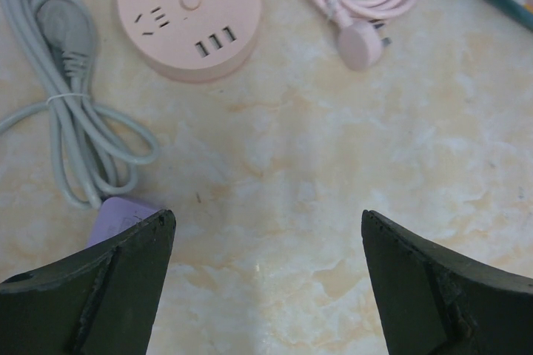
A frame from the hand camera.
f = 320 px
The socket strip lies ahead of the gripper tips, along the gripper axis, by 15 centimeters.
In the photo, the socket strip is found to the left of the gripper.
